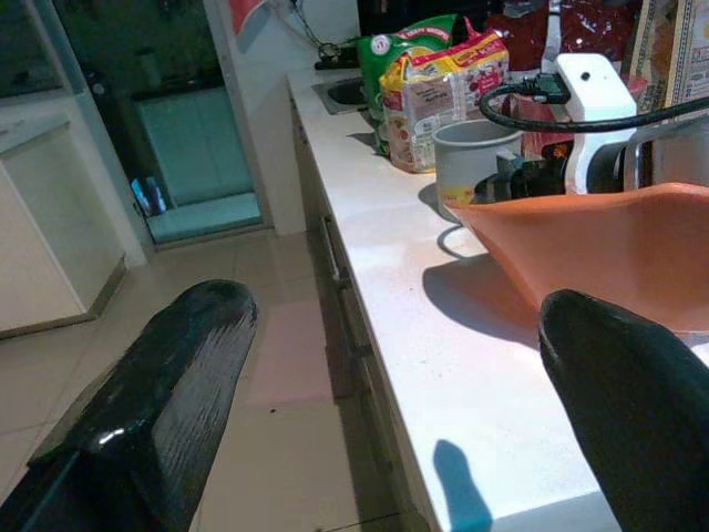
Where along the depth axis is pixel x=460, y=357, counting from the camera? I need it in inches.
10.9 inches.
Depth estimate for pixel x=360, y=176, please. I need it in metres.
0.586 metres.
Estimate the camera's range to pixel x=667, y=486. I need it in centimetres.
6.1 centimetres.
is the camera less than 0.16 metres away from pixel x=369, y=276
No.
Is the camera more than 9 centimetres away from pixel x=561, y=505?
Yes.
